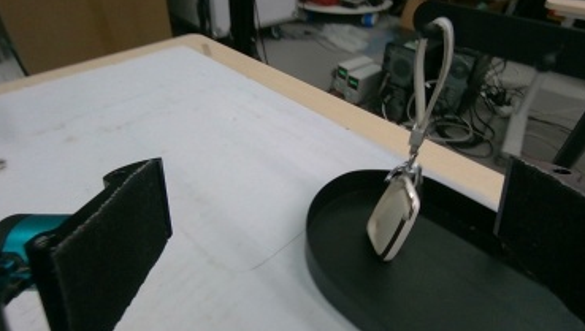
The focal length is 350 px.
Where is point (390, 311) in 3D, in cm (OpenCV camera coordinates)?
(7.4, 11.0, 26.0)

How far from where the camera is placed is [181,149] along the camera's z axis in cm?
40.1

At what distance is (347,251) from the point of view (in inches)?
11.83

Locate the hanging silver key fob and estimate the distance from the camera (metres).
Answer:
(393, 219), 0.272 metres

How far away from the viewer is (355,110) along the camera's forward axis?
0.522 metres

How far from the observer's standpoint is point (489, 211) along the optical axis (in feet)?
0.990

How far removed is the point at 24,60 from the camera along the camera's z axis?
163.4 centimetres

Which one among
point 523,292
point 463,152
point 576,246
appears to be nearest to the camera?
point 576,246

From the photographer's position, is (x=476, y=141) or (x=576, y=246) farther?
(x=476, y=141)

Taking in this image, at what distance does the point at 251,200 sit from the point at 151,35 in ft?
6.217

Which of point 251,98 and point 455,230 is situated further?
point 251,98

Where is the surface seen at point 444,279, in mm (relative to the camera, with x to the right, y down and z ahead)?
(125, 94, 283)

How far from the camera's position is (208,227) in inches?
12.45

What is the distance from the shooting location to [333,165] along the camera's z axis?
0.390m

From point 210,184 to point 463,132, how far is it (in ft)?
4.936

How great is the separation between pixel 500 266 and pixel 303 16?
9.115 ft

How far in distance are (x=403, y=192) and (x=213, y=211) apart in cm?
17.6

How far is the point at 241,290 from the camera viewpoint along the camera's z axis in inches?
10.63
